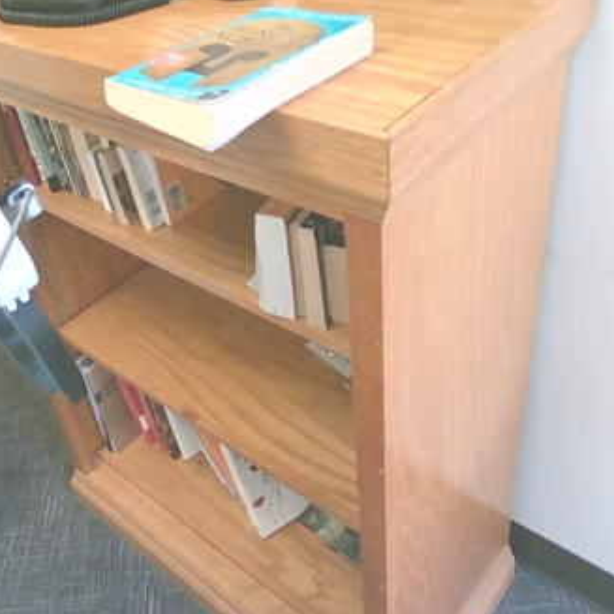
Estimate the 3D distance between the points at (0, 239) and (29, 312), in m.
0.07
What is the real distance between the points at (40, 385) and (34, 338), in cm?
10.7
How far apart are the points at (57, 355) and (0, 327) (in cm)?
10.0
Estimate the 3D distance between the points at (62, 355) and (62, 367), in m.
0.009
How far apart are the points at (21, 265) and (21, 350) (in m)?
0.15
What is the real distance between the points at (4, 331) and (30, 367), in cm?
3.9
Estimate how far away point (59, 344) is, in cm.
56.4
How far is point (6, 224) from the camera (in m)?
0.52
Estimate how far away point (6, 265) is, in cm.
51.3
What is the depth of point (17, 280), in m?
0.52
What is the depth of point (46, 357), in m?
0.56
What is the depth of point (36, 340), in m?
0.56
